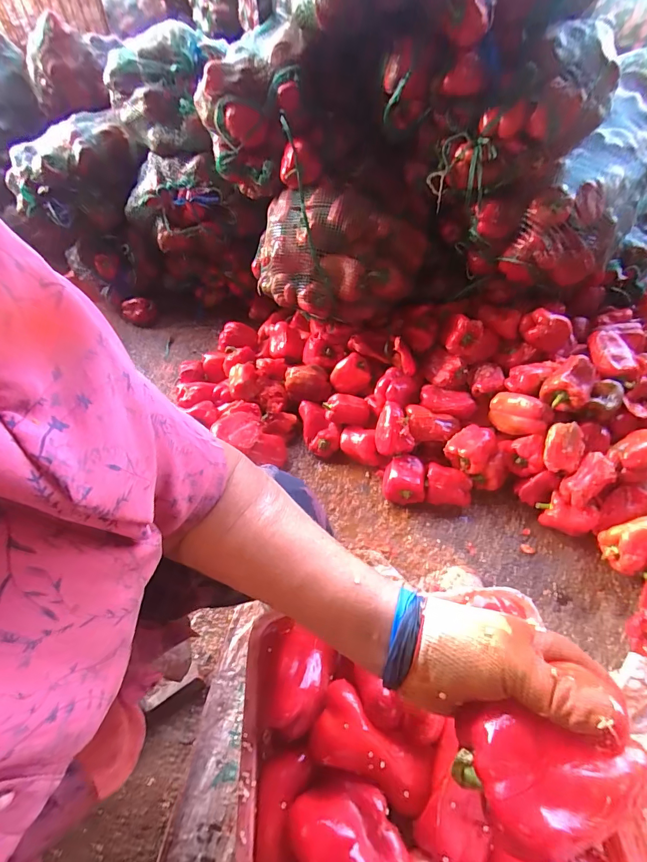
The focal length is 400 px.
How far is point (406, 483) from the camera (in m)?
0.863
